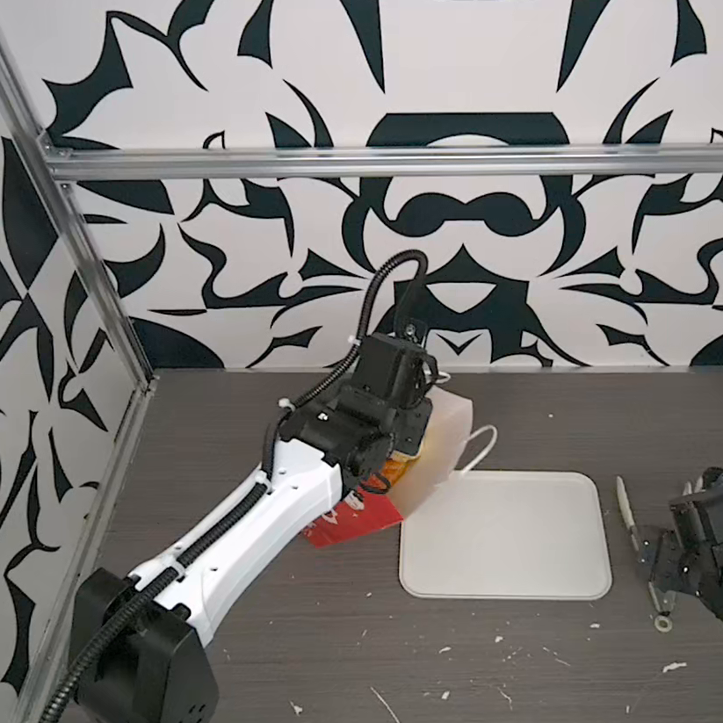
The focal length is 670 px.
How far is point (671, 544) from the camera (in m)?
0.762
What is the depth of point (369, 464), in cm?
60.9
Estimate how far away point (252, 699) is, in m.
0.855
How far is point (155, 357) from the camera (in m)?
1.263
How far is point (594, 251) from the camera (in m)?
1.088
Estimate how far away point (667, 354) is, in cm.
126.1
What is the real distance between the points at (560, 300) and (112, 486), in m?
0.835
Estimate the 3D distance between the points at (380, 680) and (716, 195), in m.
0.861
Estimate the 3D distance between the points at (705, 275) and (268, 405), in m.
0.808
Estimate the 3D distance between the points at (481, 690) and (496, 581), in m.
0.151
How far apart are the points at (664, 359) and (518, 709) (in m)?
0.734
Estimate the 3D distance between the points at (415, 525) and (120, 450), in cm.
57.0
